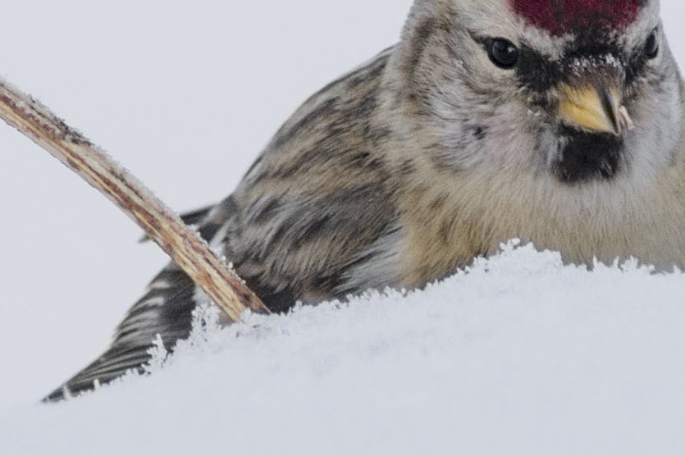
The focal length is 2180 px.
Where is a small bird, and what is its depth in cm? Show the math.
Location: (490, 134)
Edges: (52, 397), (668, 54)
Size in pixels = sqrt((668 - 52)^2 + (397 - 54)^2) = 705 px
True size ≈ 8.2 cm
Depth = focal length * true size / size in pixels = 2180 * 8.2 / 705 = 25.4 cm
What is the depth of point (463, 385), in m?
0.166
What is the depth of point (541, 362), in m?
0.168
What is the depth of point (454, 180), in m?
0.254
